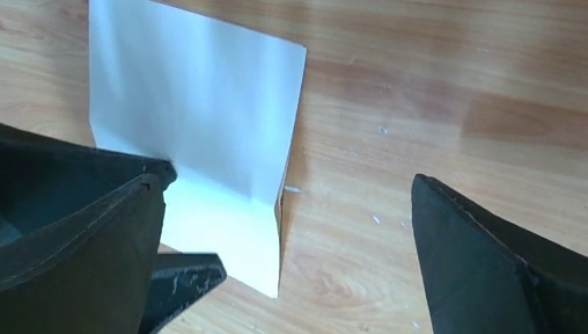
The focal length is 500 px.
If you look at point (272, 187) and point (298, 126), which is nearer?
point (298, 126)

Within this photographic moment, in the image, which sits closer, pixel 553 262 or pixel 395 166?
pixel 553 262

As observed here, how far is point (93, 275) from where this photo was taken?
98mm

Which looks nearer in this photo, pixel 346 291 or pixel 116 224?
pixel 116 224

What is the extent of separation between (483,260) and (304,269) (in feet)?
0.48

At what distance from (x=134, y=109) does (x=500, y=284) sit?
0.19 metres

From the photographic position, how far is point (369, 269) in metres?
0.21

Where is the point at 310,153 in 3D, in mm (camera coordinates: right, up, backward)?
(7, 6, -197)

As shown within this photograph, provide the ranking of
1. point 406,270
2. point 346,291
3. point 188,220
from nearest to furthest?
point 406,270
point 346,291
point 188,220

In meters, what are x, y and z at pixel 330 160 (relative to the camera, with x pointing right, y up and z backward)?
(0.014, 0.003, -0.194)

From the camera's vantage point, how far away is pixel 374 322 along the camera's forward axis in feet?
0.75

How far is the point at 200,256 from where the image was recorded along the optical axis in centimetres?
18.1

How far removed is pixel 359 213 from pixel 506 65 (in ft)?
0.27

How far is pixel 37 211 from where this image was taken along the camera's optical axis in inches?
7.94

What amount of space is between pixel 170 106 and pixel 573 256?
0.577 ft

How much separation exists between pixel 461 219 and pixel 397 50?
69 mm

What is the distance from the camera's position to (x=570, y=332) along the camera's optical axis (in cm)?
6.7

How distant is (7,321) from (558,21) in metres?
0.14

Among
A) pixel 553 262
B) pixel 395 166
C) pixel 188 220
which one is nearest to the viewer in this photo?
pixel 553 262

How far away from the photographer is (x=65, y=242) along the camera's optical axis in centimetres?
9.3

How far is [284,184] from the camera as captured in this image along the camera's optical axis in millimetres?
213

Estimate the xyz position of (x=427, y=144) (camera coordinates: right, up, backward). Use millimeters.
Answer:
(45, 8, -170)

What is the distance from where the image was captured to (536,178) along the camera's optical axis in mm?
157
